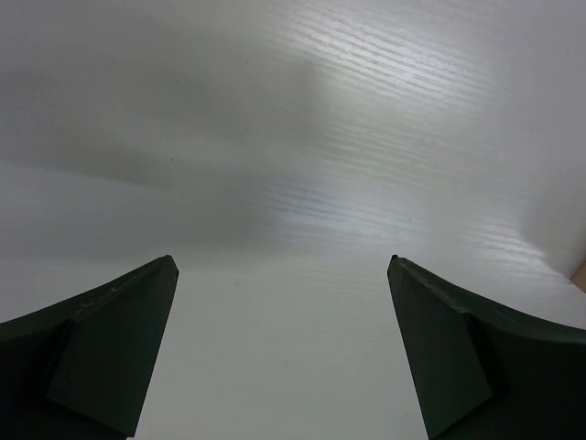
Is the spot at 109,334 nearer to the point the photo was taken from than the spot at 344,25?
Yes.
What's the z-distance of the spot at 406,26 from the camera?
15.3 centimetres.
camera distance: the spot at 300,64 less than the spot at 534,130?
Yes.
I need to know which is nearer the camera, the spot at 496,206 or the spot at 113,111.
The spot at 113,111.
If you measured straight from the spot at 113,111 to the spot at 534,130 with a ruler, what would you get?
20.6 centimetres.
